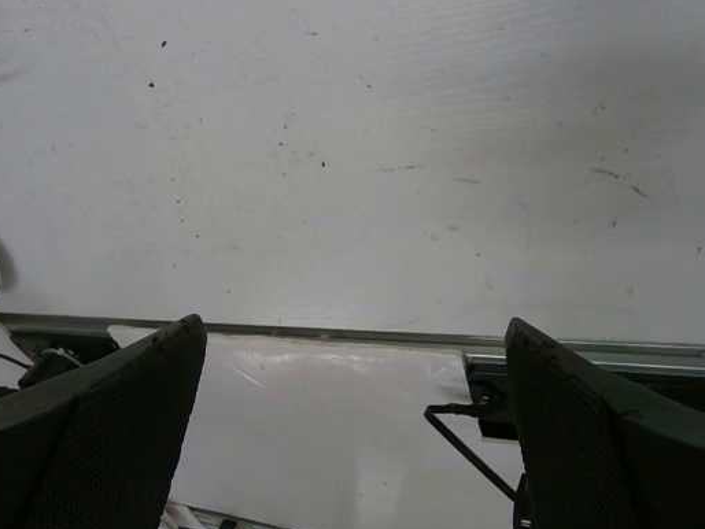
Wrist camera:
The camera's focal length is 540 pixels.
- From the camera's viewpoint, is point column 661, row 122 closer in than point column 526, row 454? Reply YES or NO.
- NO
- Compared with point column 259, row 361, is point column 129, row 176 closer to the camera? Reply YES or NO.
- YES
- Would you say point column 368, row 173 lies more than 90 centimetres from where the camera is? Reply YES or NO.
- NO
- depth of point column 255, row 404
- 62.4 centimetres
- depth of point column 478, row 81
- 29.0 centimetres
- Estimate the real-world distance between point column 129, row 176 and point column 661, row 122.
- 37.9 centimetres
